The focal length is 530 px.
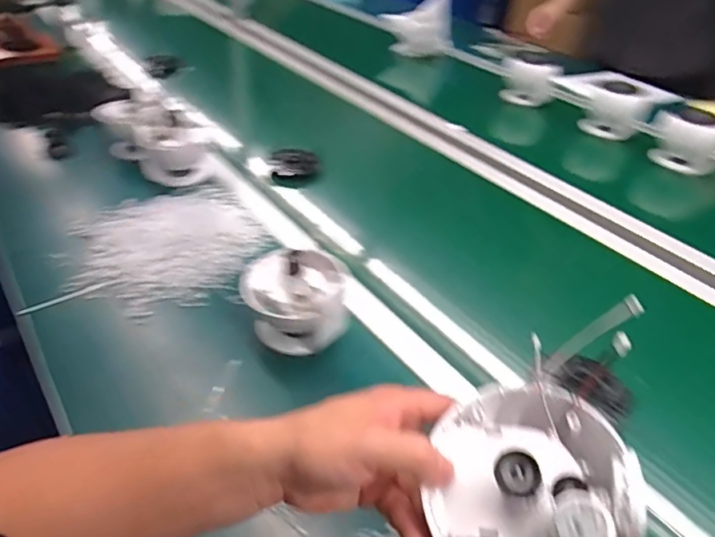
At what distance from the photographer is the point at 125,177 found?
1.022 m

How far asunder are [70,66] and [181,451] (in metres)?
1.239

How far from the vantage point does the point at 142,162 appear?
98.4 cm

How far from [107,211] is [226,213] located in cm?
18.5

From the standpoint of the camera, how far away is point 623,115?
1180 millimetres

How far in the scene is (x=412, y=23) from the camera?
154.2cm

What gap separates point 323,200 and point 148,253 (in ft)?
3.123

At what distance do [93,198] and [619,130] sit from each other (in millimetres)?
1137

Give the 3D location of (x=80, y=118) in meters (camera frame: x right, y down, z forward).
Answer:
(-0.534, -0.289, 1.023)

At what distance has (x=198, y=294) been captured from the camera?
2.276 ft

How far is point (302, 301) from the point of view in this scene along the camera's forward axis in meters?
0.573

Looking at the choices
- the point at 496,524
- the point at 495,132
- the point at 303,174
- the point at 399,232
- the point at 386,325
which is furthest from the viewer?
the point at 399,232

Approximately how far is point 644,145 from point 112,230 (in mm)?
1083

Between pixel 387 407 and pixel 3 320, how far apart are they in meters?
1.169

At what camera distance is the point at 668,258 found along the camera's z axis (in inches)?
37.88

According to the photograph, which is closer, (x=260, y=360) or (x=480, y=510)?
(x=480, y=510)

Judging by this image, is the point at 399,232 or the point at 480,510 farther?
the point at 399,232

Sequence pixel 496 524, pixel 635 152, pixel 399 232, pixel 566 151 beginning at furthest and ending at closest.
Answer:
pixel 399 232 > pixel 566 151 > pixel 635 152 > pixel 496 524

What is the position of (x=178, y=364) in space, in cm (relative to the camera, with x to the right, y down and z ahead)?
(-22.6, 12.1, 67.1)

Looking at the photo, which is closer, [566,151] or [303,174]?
[303,174]

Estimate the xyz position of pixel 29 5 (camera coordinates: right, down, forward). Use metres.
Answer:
(-0.771, -0.617, 1.245)

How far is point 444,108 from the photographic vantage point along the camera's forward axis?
156.2 cm

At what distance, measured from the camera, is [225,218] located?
818 mm
